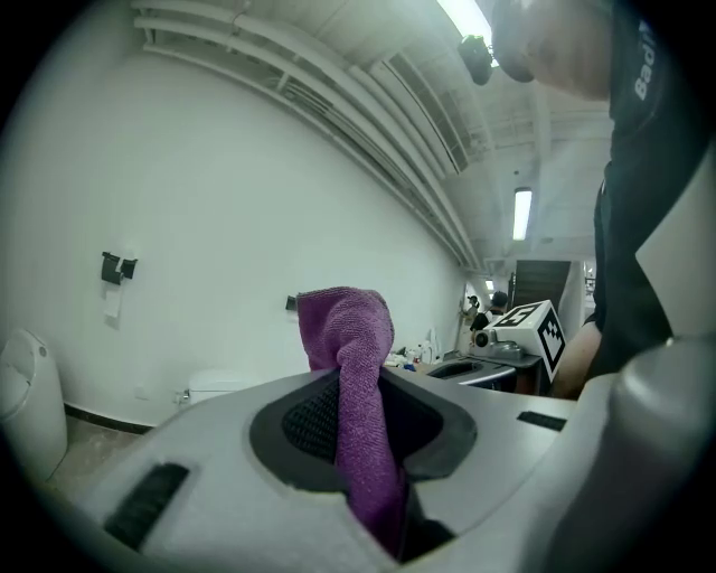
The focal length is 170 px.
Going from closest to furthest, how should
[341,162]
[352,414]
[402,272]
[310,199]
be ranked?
[352,414]
[310,199]
[341,162]
[402,272]

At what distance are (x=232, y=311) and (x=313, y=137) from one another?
58.64 inches

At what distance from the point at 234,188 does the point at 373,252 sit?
4.196ft

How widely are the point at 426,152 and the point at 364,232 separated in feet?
3.179

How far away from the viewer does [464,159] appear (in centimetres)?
124.9

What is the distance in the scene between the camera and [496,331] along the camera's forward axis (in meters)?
0.171

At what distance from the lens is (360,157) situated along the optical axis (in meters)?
1.360

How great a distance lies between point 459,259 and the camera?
326.5 cm

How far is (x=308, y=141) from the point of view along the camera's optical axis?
110.9 centimetres

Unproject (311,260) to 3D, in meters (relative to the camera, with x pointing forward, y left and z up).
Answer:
(1.234, 0.334, 0.195)

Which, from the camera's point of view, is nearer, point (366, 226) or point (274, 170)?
point (274, 170)

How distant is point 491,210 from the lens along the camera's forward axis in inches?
78.63

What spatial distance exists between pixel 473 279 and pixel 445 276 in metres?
1.862

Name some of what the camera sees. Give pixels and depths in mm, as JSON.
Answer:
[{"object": "cloth", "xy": [348, 336], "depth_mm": 107}]

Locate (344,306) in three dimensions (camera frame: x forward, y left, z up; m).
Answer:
(0.117, 0.009, -0.014)

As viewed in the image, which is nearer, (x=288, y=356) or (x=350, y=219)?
(x=288, y=356)

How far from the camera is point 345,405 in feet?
0.263

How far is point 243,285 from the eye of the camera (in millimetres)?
925
